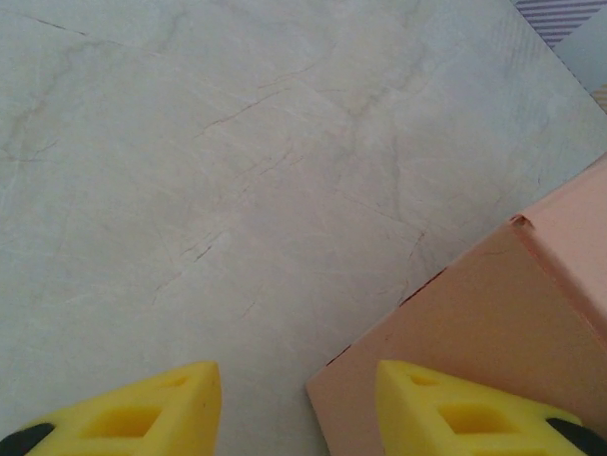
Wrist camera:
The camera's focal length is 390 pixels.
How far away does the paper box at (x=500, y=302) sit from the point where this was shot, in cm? 7.6 cm
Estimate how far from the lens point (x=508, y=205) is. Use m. 0.284 m
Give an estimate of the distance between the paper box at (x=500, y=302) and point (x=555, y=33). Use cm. 67.2 cm
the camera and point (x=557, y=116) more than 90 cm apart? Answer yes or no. no
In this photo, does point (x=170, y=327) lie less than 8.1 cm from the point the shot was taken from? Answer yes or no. no
